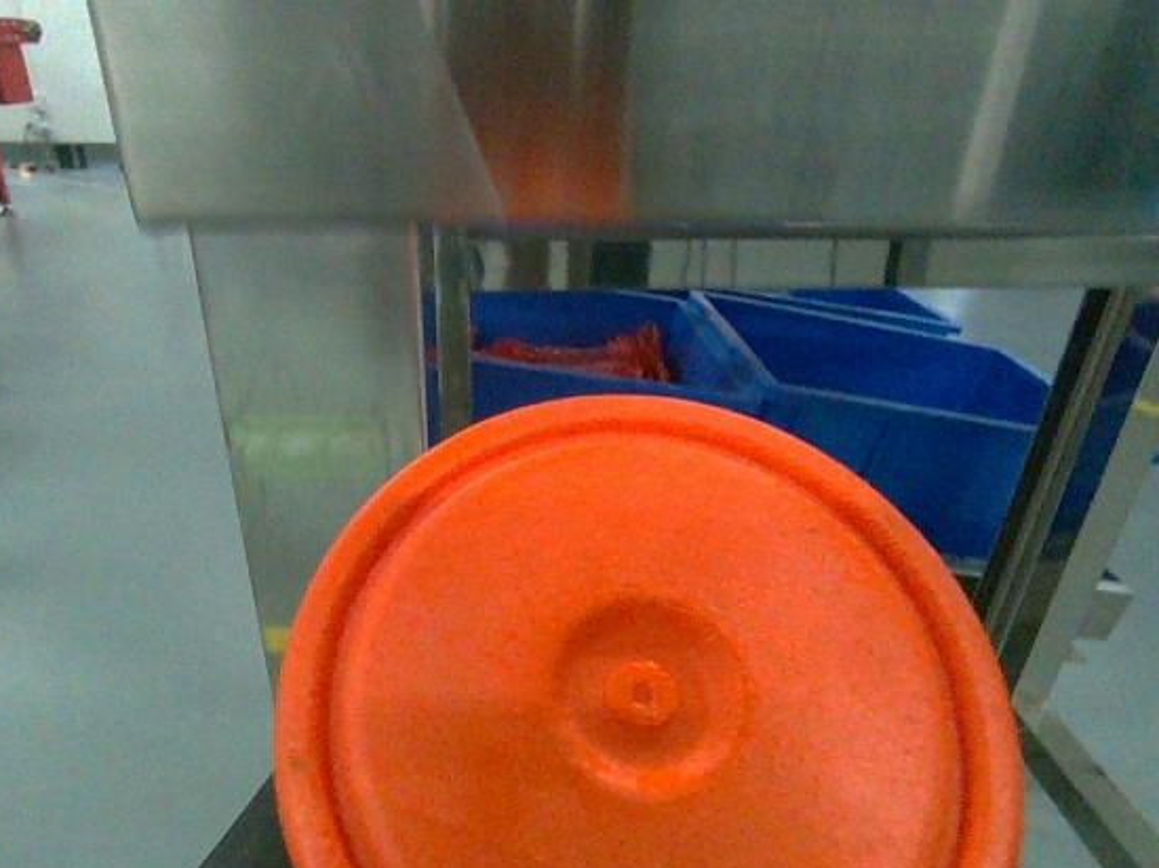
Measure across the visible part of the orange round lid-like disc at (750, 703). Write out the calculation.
Physical size ≈ 5.5 cm
Edges: (279, 703), (1008, 703)
Size in the image = 1008 − 279 = 729 px
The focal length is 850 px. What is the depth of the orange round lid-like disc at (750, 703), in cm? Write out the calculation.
Depth = focal length × physical size / size in the image = 850 × 5.5 / 729 = 6.4 cm
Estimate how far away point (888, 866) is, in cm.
6.0
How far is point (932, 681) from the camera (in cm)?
6.3
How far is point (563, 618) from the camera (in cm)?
6.2
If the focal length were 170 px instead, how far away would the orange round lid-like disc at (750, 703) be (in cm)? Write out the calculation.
Depth = focal length × physical size / size in the image = 170 × 5.5 / 729 = 1.3 cm
